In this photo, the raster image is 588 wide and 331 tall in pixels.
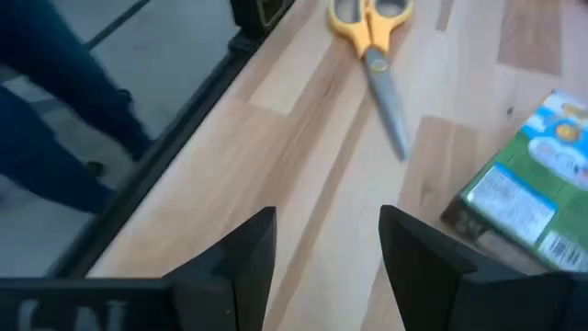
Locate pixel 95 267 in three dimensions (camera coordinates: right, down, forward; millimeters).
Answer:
(-115, 58, 170)

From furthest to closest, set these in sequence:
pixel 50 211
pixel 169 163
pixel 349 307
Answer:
pixel 50 211, pixel 169 163, pixel 349 307

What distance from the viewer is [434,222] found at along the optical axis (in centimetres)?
17.4

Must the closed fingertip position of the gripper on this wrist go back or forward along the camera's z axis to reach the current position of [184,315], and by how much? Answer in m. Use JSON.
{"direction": "back", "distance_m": 0.068}

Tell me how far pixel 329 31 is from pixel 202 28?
1658 mm

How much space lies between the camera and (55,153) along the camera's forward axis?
2.005ft

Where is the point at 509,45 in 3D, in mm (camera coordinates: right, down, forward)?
(187, -105, 255)

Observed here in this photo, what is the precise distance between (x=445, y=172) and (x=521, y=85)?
111 mm

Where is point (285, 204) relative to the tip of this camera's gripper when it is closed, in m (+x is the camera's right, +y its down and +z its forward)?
(-0.016, 0.005, 0.076)

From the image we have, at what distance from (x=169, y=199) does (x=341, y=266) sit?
0.378 ft

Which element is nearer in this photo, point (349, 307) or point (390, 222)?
point (390, 222)

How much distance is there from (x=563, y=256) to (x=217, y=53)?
64.50 inches

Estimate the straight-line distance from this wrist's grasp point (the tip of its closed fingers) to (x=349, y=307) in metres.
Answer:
0.07

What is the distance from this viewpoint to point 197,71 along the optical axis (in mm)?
1480

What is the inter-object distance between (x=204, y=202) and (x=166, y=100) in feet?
4.41

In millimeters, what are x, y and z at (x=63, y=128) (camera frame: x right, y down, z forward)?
(-988, -166, 1263)

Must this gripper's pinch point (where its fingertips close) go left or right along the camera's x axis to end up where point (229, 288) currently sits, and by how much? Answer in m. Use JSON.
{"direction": "left", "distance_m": 0.023}

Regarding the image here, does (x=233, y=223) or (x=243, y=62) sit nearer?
(x=233, y=223)

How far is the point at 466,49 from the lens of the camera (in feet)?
0.83

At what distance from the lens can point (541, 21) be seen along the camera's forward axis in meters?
0.27

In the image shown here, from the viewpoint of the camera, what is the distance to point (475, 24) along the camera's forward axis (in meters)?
0.27

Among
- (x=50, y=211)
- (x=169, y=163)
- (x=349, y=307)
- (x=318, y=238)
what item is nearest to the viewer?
(x=349, y=307)

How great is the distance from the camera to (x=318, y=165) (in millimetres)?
199

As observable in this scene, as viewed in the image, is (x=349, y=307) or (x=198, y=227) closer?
(x=349, y=307)

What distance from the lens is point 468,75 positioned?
9.32 inches

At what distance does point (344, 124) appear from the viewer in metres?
0.22

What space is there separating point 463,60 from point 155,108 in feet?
4.48
